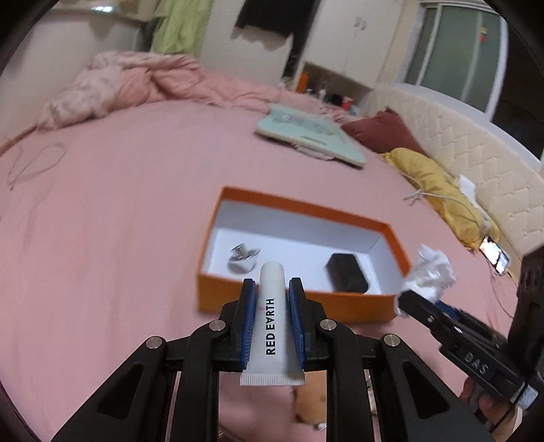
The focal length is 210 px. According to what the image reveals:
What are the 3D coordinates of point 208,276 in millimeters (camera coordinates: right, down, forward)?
(-49, 35, 153)

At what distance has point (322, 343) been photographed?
2.61 inches

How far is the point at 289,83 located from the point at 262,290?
1697 mm

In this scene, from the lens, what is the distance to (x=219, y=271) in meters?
0.228

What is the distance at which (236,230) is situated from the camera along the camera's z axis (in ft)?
0.909

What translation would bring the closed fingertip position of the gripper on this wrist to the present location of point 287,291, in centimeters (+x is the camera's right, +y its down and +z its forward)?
(0.9, 0.0, -1.5)

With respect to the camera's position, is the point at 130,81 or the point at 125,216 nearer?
the point at 125,216

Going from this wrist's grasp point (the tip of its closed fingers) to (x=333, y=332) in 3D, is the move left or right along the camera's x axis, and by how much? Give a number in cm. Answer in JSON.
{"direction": "right", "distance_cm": 2.3}

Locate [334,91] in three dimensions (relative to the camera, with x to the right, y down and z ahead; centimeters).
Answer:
(55.4, -123.4, 150.3)

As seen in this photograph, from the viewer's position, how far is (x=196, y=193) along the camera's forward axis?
1.050 feet

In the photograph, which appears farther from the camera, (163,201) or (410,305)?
(163,201)

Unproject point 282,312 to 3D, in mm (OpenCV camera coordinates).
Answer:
(5, 39, 94)

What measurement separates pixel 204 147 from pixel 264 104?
2.101 feet

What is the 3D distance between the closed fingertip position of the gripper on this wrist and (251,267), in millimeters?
112

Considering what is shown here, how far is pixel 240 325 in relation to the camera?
73mm

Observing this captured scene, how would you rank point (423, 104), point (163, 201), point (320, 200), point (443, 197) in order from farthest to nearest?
1. point (423, 104)
2. point (443, 197)
3. point (320, 200)
4. point (163, 201)

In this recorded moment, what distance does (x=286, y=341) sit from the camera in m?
0.077

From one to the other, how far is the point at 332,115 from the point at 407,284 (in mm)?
1314

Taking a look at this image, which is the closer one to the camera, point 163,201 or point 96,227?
point 96,227

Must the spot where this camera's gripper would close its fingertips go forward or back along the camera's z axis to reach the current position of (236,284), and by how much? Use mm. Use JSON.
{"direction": "forward", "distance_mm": 28}

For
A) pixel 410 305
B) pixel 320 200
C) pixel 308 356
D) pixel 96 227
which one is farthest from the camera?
pixel 320 200

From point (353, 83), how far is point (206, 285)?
1949 mm

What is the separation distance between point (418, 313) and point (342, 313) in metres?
0.082

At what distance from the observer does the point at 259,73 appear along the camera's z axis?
121.9 cm

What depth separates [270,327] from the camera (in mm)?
85

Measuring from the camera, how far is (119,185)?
0.284 m
